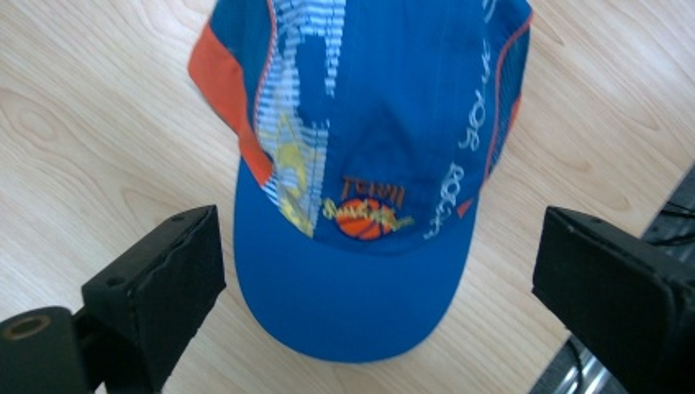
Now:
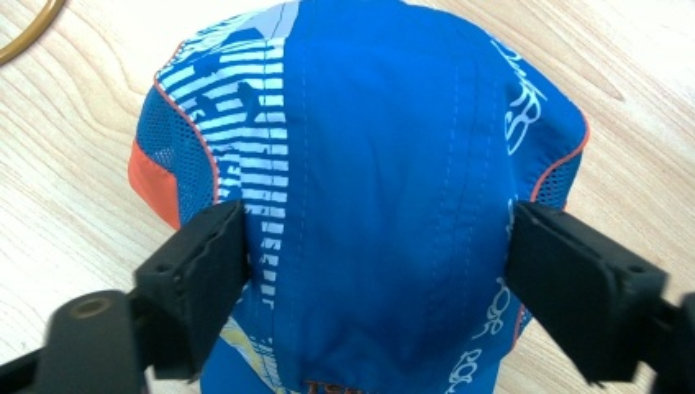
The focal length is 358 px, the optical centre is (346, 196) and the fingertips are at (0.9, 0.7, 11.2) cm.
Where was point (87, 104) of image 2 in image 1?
[148, 14]
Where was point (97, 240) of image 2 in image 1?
[151, 125]
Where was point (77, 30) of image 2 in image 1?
out of view
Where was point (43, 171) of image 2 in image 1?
[110, 68]
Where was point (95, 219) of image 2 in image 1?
[151, 108]
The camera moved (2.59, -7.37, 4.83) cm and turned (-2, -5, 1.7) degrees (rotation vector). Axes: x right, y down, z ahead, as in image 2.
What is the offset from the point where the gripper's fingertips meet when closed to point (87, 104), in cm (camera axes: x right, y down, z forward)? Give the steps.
In image 1: (148, 14)
Lens distortion: small
With the camera's turn undone = (148, 14) rotated by (2, 5, -1.7) degrees = (179, 12)
Parallax in x = 179 - 87 = 92 px
Pixels from centre = 179 - 346 = -167 px
Depth = (focal length * move right - pixels from centre * move ahead) / parallax = (358 * 2.59 - (-167) * 4.83) / 92 = (927.22 - (-806.61)) / 92 = 1733.83 / 92 = 18.8 cm
Right of the camera ≈ -13.8 cm
Down from the camera ≈ -4.9 cm
From the fingertips = (right, down, depth) - fingertips = (-13.8, -4.9, 18.8) - (0.9, 0.7, 11.2) = (-14.7, -5.6, 7.6) cm
Would the fingertips close on that exact spot? no
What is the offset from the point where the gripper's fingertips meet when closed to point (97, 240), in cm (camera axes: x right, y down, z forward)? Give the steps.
In image 1: (151, 125)
Lens distortion: small
With the camera's turn undone = (151, 125) rotated by (2, 5, -1.7) degrees = (186, 120)
Parallax in y = 120 - 240 = -120 px
Pixels from centre = 120 - 196 = -76 px
Depth = (focal length * move down - pixels from centre * move ahead) / parallax = (358 * (-7.37) - (-76) * 4.83) / (-120) = (-2638.46 - (-367.08)) / (-120) = -2271.38 / (-120) = 18.9 cm
Right of the camera ≈ -13.3 cm
Down from the camera ≈ 2.3 cm
From the fingertips = (right, down, depth) - fingertips = (-13.3, 2.3, 18.9) - (0.9, 0.7, 11.2) = (-14.2, 1.6, 7.7) cm
Would the fingertips close on that exact spot? no
